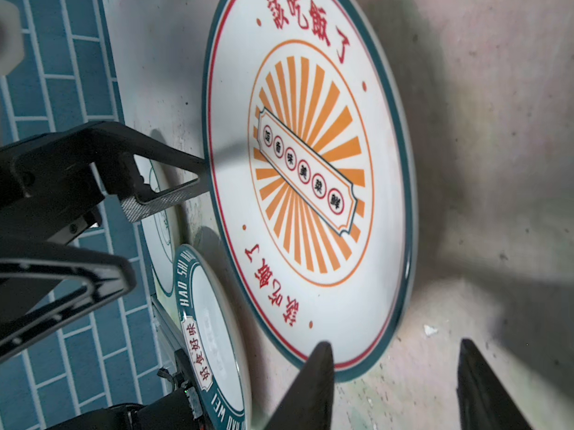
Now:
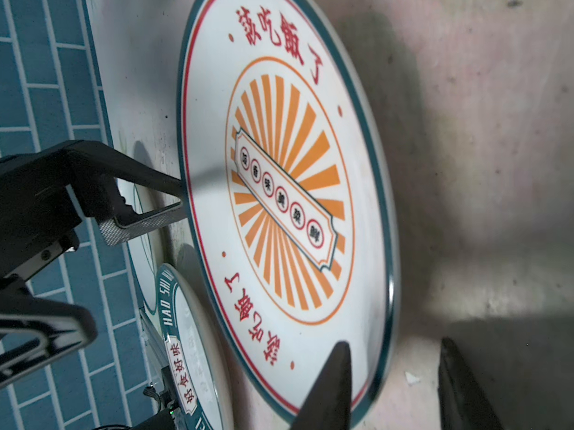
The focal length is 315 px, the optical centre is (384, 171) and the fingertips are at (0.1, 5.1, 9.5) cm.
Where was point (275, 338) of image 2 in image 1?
[293, 302]
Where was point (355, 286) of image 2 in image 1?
[373, 247]
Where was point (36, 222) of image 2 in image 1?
[65, 196]
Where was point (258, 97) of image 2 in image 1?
[283, 78]
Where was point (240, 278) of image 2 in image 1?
[260, 248]
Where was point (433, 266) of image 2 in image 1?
[452, 224]
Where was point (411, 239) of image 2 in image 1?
[431, 200]
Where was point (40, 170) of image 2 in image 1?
[67, 147]
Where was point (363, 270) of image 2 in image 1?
[382, 232]
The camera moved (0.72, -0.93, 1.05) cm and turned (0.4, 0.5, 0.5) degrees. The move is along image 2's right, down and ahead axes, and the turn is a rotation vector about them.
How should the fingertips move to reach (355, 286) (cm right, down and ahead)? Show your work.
In image 1: (373, 247)
Lens distortion: small
Corrected for the turn = (373, 247) rotated by (-0.4, -0.5, -0.5) degrees = (371, 249)
Parallax in y = 249 - 286 = -37 px
Pixels from centre = 249 - 171 = 78 px
Depth = (focal length · move down - pixels from centre · move ahead) / parallax = (315 · (-0.93) - 78 · 1.05) / (-37) = (-292.95 - 81.9) / (-37) = -374.85 / (-37) = 10.1 cm
Right of the camera ≈ -0.9 cm
Down from the camera ≈ 3.4 cm
From the fingertips = (right, down, depth) - fingertips = (-0.9, 3.4, 10.1) - (0.1, 5.1, 9.5) = (-1.0, -1.7, 0.6) cm
Is that point where the fingertips would close? maybe
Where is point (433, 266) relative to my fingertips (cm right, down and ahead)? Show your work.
In image 1: (452, 224)
Lens distortion: small
Corrected for the turn = (452, 224) rotated by (-0.4, -0.5, -0.5) degrees = (450, 226)
Parallax in y = 226 - 266 = -40 px
Pixels from centre = 226 - 171 = 55 px
Depth = (focal length · move down - pixels from centre · move ahead) / parallax = (315 · (-0.93) - 55 · 1.05) / (-40) = (-292.95 - 57.75) / (-40) = -350.7 / (-40) = 8.8 cm
Right of the camera ≈ 1.4 cm
Down from the camera ≈ 2.5 cm
From the fingertips = (right, down, depth) - fingertips = (1.4, 2.5, 8.8) - (0.1, 5.1, 9.5) = (1.3, -2.6, -0.7) cm
Is that point where the fingertips would close? no
